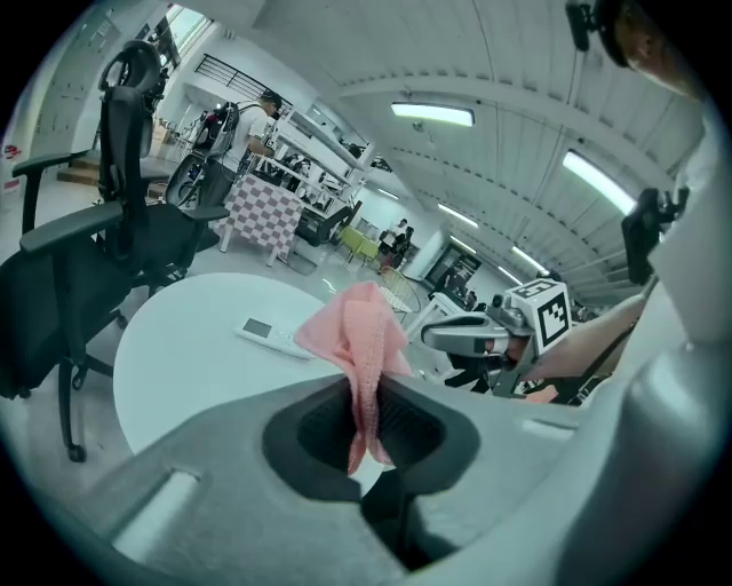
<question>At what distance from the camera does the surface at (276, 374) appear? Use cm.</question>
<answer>Somewhere near 24.5 cm.</answer>
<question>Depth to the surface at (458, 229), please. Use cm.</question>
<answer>It's 465.3 cm away.</answer>
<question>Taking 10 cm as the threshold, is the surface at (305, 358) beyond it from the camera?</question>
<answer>Yes</answer>
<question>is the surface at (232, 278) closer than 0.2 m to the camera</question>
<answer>No</answer>
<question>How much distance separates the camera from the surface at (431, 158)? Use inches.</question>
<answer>About 118.1 in.</answer>
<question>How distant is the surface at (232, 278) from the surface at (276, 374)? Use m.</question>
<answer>Straight line: 0.251 m.</answer>
